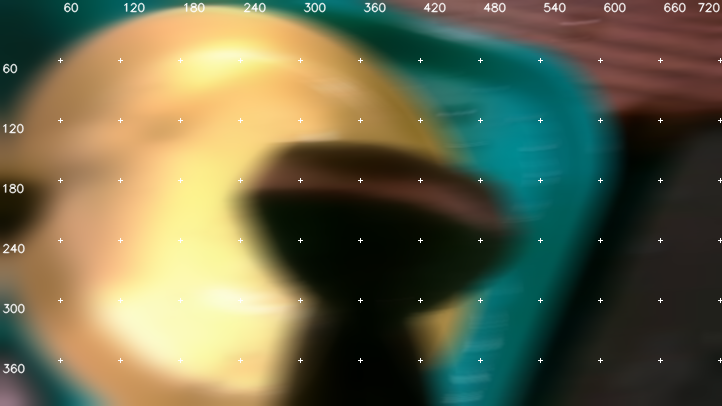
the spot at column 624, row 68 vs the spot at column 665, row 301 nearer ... the spot at column 624, row 68
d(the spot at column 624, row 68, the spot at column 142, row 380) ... 25.0 centimeters
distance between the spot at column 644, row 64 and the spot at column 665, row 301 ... 10.6 centimeters
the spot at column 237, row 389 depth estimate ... 17.9 centimeters
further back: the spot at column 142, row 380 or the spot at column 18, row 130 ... the spot at column 142, row 380
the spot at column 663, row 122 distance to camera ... 14.2 centimeters
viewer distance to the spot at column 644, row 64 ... 14.2 centimeters
